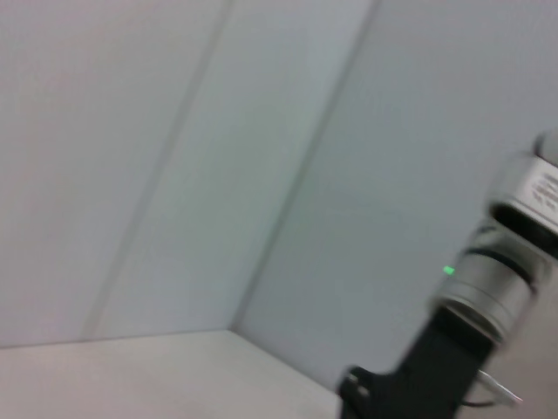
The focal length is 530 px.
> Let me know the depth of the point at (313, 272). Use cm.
93.6
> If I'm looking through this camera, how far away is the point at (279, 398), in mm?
755
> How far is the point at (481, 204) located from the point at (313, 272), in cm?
29.8
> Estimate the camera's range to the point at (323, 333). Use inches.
36.1
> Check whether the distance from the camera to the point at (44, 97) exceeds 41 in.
No.
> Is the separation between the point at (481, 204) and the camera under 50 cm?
No.
